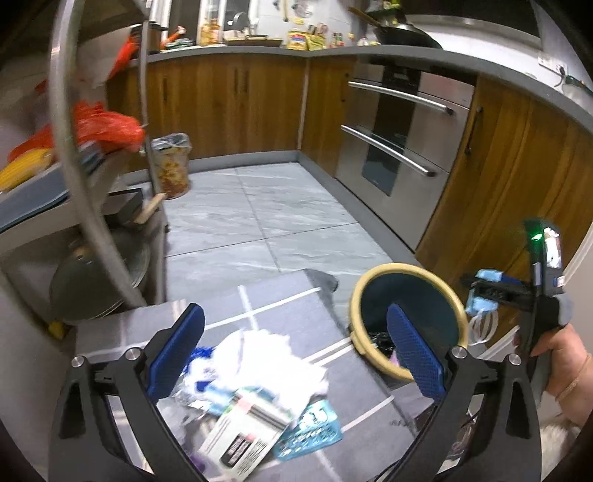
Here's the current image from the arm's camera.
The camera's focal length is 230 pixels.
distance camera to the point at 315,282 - 0.44m
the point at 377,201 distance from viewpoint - 0.87m
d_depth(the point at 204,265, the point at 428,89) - 0.26m
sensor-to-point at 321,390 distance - 0.27m
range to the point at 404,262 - 0.79m
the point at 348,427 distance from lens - 0.24m
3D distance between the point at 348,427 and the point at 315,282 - 0.28m
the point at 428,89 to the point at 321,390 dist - 0.81m
